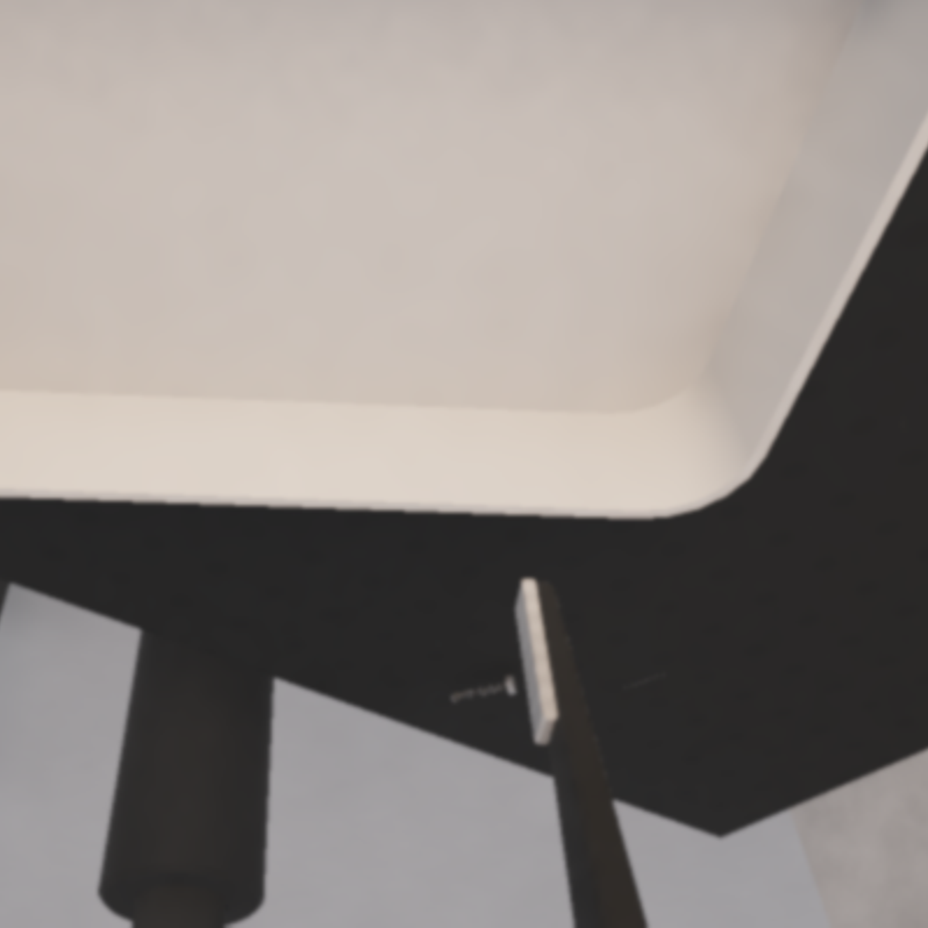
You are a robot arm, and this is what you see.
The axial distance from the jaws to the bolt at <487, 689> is 13 cm.
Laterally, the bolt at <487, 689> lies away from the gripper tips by 8 cm right.
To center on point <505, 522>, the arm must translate right.
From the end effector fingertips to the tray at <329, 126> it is 14 cm.
